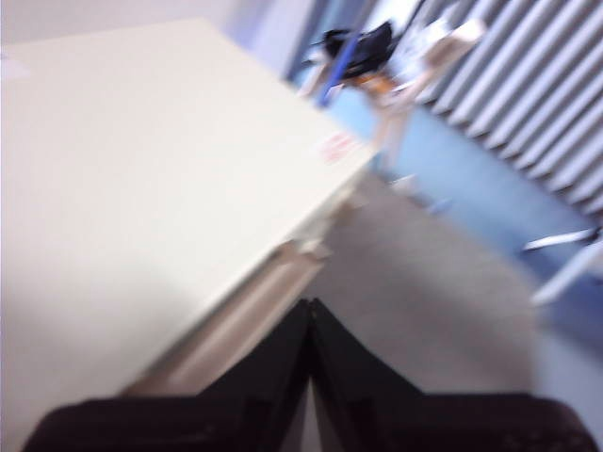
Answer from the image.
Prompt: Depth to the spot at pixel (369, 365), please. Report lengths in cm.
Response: 8.9 cm

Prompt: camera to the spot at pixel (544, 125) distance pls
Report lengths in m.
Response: 2.855 m

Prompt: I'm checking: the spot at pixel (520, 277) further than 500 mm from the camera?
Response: yep

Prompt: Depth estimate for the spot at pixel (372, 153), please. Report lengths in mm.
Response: 359 mm

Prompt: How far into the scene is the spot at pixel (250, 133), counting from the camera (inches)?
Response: 12.2 in

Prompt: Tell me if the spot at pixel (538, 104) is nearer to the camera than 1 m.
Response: nope

